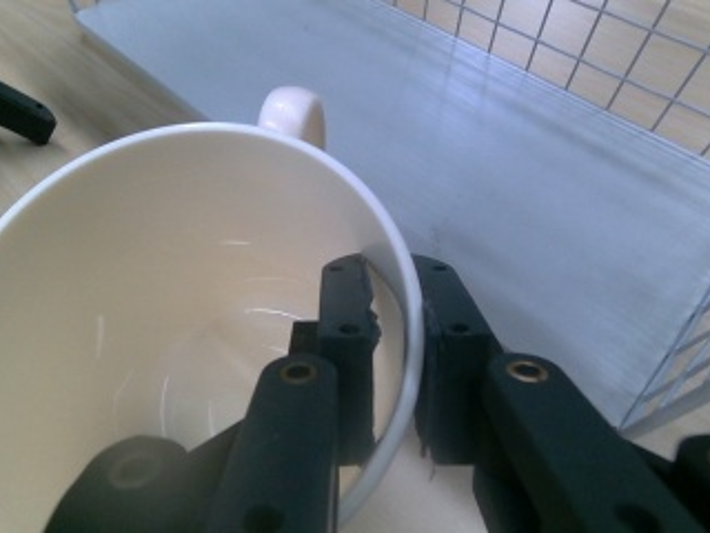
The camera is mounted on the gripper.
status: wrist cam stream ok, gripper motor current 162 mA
How far away from the viewer does the surface at (464, 118) sit? Roughly is fine. Tell me briefly. -> Depth: 26 cm.
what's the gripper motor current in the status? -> The gripper motor current is 162 mA.
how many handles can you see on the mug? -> one
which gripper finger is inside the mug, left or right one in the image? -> the left one
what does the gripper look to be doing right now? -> gripping a mug by its rim
What's the distance to the surface at (222, 63) from the camera position? Roughly is fine. Tell me briefly. -> 29 cm or so.
distance from camera to the mug near (147, 334)? Roughly is fine. Answer in a sentence. -> The camera is 17 cm from the mug near (147, 334).
